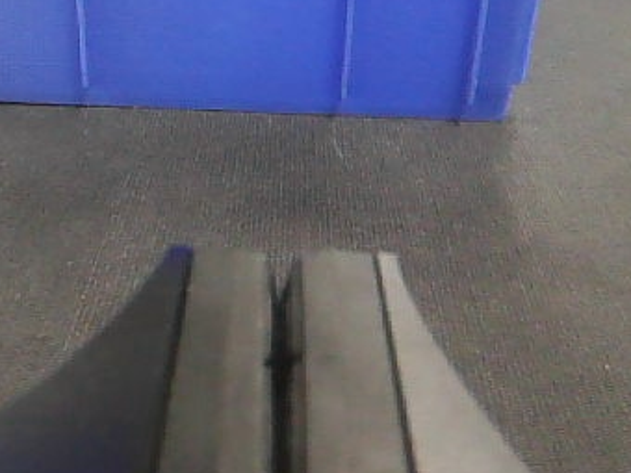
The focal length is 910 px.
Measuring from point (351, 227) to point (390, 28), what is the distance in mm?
123

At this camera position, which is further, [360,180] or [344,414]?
[360,180]

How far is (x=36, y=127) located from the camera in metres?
0.453

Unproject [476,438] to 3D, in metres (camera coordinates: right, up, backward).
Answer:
(0.014, -0.017, -0.085)

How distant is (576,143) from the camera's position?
482 mm

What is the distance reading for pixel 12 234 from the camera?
372 millimetres

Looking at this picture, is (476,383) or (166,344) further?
(476,383)

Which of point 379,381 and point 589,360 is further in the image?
point 589,360

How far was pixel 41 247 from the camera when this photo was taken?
36.6 cm

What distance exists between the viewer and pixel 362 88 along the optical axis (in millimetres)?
479

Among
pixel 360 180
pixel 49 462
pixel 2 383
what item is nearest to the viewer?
pixel 49 462

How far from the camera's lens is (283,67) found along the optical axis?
47.1cm

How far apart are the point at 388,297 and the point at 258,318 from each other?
0.64 inches

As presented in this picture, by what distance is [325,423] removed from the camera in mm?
85

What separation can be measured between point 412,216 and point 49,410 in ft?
1.097

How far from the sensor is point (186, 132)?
45.8 centimetres

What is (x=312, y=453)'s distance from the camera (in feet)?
0.266

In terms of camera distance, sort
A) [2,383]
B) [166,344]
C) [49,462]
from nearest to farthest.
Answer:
[49,462], [166,344], [2,383]

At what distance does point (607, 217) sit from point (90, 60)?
0.263m

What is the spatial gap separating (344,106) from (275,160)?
64mm

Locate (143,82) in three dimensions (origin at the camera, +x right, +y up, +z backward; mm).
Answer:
(-90, 80, -473)

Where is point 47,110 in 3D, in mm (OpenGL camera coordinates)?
(-140, 65, -470)

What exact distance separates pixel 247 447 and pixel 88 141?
15.16 inches
